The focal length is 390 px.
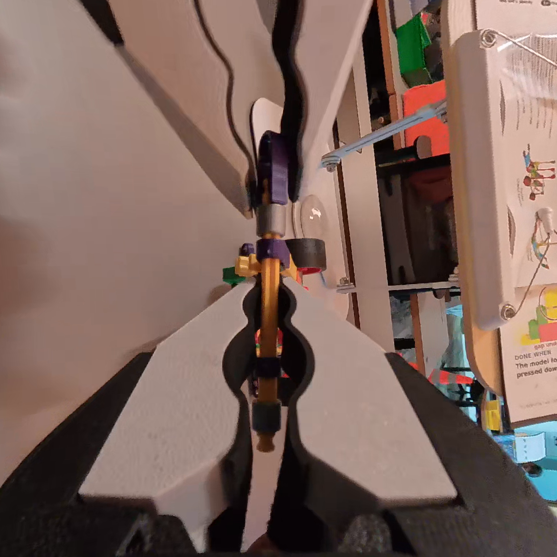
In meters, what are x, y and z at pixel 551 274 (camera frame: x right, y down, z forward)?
(0.213, -0.001, 0.312)

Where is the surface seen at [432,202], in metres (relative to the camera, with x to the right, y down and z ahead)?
(0.531, -0.250, 1.401)

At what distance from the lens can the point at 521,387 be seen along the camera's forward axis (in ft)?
1.003

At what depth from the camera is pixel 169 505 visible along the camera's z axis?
0.060 meters

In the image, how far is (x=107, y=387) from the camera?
82 millimetres

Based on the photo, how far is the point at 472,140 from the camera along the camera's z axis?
298 mm

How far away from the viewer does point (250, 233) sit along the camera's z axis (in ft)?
1.085

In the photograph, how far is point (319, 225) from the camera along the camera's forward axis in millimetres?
427

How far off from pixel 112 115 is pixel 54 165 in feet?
0.171

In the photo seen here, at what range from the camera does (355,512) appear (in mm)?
63

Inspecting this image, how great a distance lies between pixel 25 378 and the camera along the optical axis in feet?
0.543

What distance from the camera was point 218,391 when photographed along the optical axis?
0.266 feet

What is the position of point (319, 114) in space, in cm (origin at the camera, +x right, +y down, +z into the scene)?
(1.2, -4.7, 12.2)

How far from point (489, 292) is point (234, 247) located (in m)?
0.193

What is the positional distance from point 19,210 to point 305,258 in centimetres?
16.2
